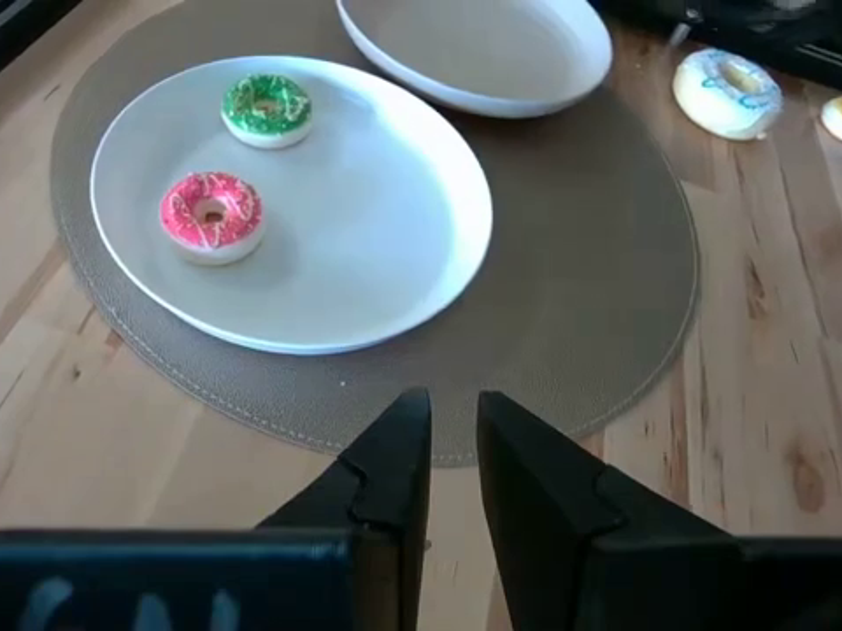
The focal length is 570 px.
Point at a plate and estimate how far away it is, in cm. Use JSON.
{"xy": [363, 262], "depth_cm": 30.2}
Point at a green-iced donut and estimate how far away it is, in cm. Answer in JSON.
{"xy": [265, 107], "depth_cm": 32.0}
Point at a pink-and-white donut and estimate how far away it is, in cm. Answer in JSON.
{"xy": [211, 218], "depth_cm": 28.2}
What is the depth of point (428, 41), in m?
0.42
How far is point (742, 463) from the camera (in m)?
0.29
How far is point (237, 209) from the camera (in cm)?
27.8
